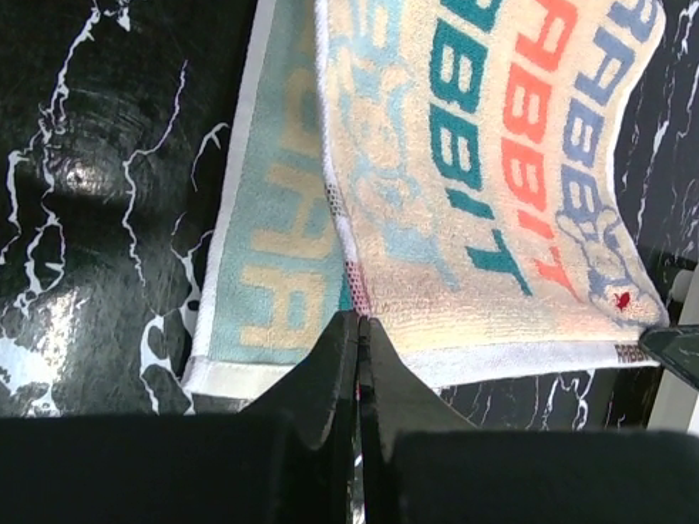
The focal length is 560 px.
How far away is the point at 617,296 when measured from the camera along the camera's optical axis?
1.004 ft

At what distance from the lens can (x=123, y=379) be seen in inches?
8.20

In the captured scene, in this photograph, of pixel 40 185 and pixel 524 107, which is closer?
pixel 40 185

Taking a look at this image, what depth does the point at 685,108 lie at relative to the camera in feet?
1.411

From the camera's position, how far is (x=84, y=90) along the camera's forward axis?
17.9 cm

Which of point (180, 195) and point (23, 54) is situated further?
point (180, 195)

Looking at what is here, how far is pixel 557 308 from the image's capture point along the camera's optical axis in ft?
0.843

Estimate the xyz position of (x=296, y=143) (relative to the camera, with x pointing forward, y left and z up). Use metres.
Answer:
(0.225, 0.021, 0.048)

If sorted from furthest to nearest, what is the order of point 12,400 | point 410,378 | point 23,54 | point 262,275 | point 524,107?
point 524,107 → point 262,275 → point 12,400 → point 23,54 → point 410,378

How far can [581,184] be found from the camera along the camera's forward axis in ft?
1.104

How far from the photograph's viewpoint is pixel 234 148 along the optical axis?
0.211 m

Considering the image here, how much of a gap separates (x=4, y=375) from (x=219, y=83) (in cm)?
12.3

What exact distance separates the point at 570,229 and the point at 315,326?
16.6cm

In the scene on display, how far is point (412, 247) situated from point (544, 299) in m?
0.088

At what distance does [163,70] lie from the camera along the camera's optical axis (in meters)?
0.191

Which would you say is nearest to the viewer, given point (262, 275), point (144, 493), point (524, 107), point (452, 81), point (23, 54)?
point (144, 493)

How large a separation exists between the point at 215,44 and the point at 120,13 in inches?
1.30

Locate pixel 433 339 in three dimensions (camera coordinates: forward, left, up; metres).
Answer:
(0.181, -0.028, -0.025)

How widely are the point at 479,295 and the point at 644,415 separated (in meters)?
0.388

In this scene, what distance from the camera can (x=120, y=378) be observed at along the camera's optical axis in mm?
208

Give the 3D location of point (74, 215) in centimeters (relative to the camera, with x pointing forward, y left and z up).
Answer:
(18.6, 9.1, 1.5)

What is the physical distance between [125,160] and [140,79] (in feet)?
0.091

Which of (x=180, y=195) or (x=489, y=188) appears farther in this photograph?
(x=489, y=188)
